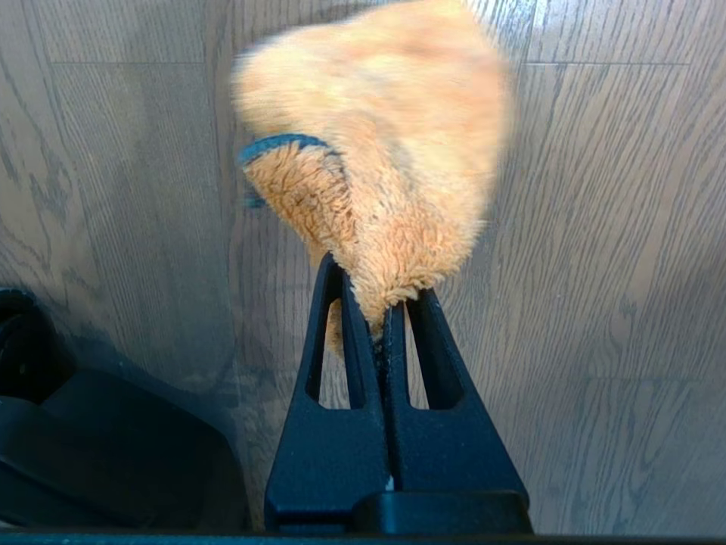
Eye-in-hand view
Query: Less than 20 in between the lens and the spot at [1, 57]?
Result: Yes
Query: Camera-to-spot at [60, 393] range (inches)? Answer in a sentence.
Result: The depth of the spot at [60, 393] is 16.7 in.
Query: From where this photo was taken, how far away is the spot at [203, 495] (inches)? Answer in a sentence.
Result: As far as I can tell, the spot at [203, 495] is 17.7 in from the camera.
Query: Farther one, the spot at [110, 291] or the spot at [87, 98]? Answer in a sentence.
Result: Ranking the spot at [110, 291] and the spot at [87, 98] by depth, the farther comes out as the spot at [110, 291].
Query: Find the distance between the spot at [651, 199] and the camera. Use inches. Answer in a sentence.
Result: The estimated depth of the spot at [651, 199] from the camera is 17.1 in.
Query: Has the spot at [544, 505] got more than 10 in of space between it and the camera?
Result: Yes
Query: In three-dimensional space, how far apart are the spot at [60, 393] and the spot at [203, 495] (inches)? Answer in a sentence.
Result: The spot at [60, 393] and the spot at [203, 495] sit about 6.4 in from each other.
